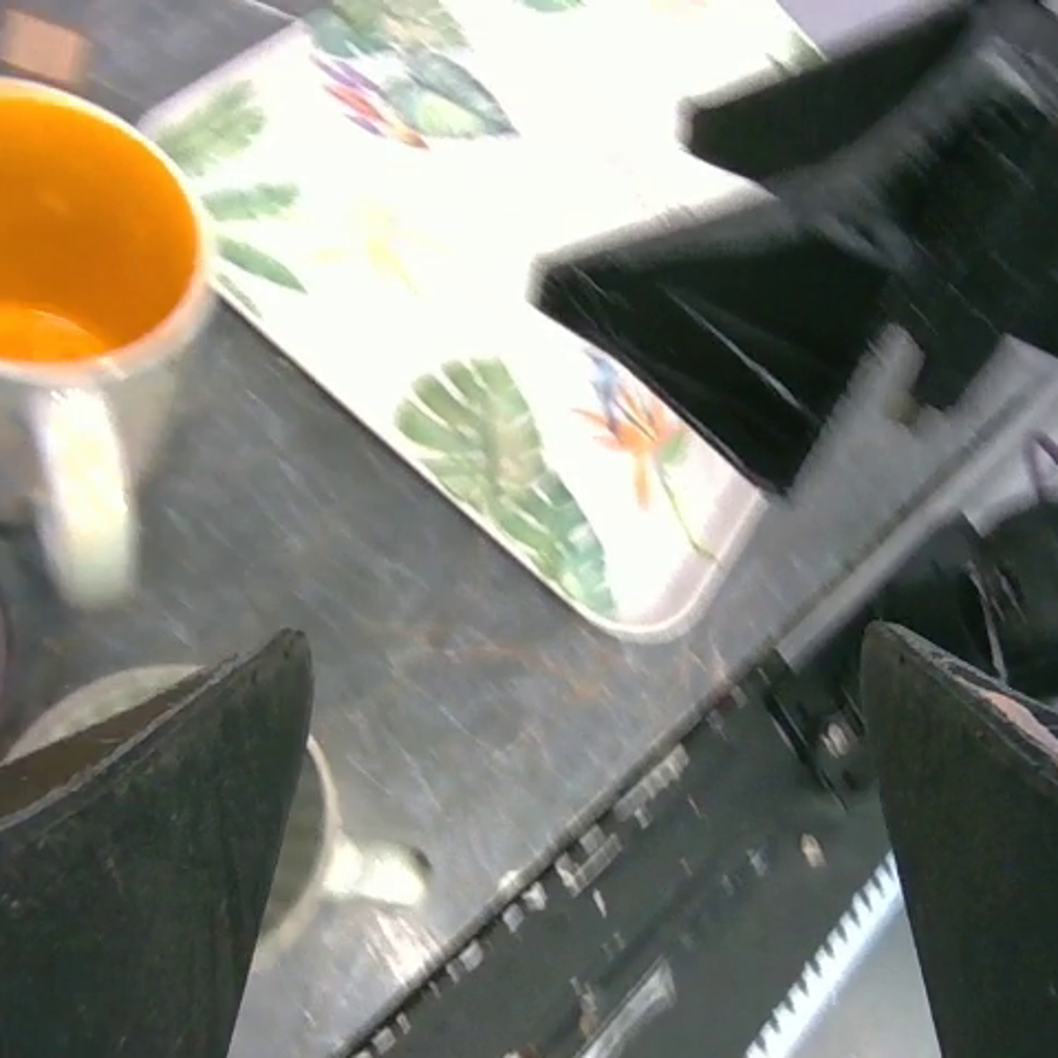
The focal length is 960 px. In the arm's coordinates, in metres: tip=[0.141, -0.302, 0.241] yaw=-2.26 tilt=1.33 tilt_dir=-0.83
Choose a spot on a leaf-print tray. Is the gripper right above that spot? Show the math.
Leaf-print tray: at (433, 137)
Going straight down, the gripper lands at: (267, 814)
Error right in the image ≈ 0.034 m
Error up in the image ≈ 0.317 m
Image right, in the arm's axes = (cos(yaw), sin(yaw)) = (cos(-2.26), sin(-2.26)) = (-0.636, -0.772)
Image up, in the arm's axes = (-sin(yaw), cos(yaw)) = (0.772, -0.636)
Move = error right · image right + error up · image up = 0.034 · (-0.636, -0.772) + 0.317 · (0.772, -0.636) = (0.223, -0.228) m
Goal = tip + move = (0.141, -0.302) + (0.223, -0.228) = (0.364, -0.530) m
Distance to move = √(0.223² + (-0.228)²) = 0.319 m
Lined up (within 0.02 m)? 0.319 ≥ 0.02, so no
